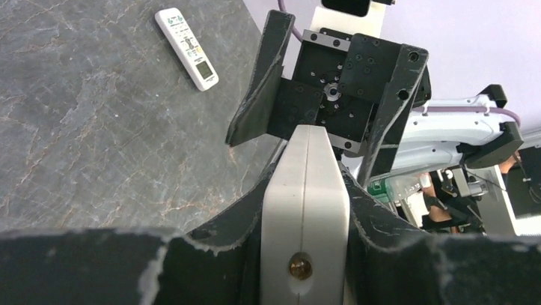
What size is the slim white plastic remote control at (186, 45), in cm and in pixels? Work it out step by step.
Physical size ~ 13.1 cm
Edge pixels: (164, 9), (211, 86)
Size in the image = sqrt((211 - 164)**2 + (86 - 9)**2) = 90 px
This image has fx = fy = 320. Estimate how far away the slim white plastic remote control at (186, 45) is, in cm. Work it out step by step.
Depth = focal length * physical size / size in the image = 320 * 13.1 / 90 = 46.6 cm
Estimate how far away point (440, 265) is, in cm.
4.3
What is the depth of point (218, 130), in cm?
53.3
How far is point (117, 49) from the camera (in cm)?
40.8
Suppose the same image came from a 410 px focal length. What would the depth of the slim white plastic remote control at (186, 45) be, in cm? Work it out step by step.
Depth = focal length * physical size / size in the image = 410 * 13.1 / 90 = 59.7 cm
